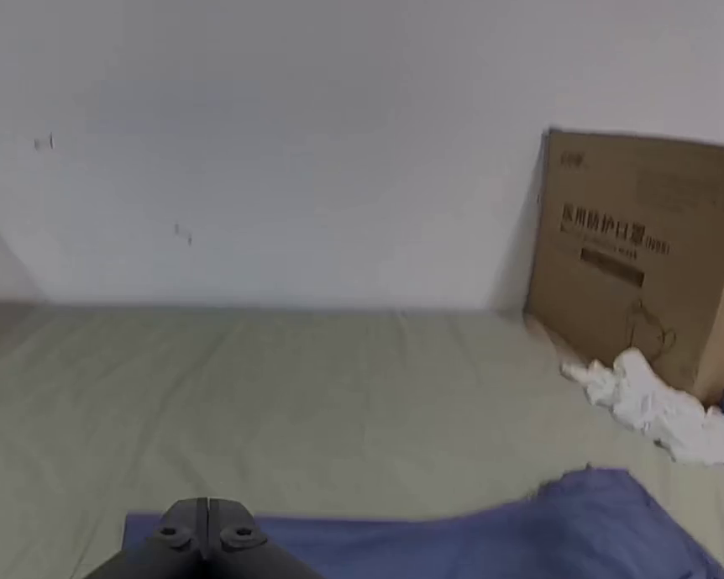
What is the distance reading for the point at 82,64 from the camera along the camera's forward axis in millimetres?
849

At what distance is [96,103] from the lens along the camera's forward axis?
884 mm

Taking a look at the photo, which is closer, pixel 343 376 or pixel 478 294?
pixel 343 376

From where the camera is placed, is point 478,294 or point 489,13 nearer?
point 489,13

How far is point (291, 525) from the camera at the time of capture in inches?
17.74

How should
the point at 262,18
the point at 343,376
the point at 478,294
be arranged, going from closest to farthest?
the point at 343,376 < the point at 262,18 < the point at 478,294

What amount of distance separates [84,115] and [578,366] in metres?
1.193

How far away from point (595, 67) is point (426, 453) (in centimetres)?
115.7

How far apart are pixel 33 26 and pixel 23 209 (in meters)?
0.445

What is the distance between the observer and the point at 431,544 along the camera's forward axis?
45.5 centimetres

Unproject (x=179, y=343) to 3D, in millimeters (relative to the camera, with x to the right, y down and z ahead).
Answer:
(-337, 102, 837)

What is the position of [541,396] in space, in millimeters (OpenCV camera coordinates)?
(329, 183, 824)

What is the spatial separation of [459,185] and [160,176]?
719 millimetres

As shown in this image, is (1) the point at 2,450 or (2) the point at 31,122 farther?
(2) the point at 31,122

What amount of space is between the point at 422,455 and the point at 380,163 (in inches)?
27.73

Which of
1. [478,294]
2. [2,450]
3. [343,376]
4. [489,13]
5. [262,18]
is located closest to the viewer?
[2,450]

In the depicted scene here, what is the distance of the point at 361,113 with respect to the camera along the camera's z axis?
105.8 centimetres

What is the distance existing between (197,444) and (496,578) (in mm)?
388

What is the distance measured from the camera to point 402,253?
1.186m

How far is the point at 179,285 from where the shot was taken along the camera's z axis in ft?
3.472

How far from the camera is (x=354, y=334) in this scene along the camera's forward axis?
0.996 m

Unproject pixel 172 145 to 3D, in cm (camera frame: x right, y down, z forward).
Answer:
(-40.5, -32.5, 96.4)

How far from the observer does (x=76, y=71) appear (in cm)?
84.9
